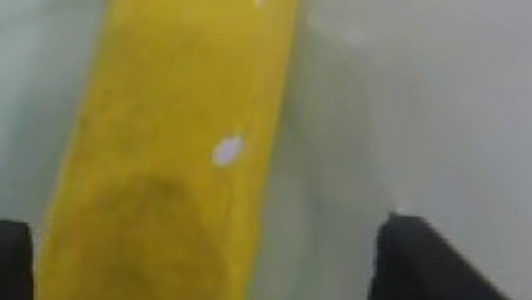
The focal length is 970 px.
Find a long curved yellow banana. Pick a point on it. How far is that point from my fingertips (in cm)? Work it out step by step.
Where the fingertips would meet: at (203, 288), depth ≈ 12.0 cm
Long curved yellow banana: at (193, 46), depth ≈ 17.1 cm
Forward = object depth - fingertip depth = 17.1 - 12.0 = 5.1 cm
Right of the fingertips ≈ -0.1 cm
Down from the fingertips ≈ -2.9 cm
Straight-line distance = √(forward² + right² + down²) = √(5.1² + (-0.1)² + (-2.9)²) = 5.9 cm
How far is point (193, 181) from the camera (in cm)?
16.2
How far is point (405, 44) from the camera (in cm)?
20.2
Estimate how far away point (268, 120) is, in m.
0.17
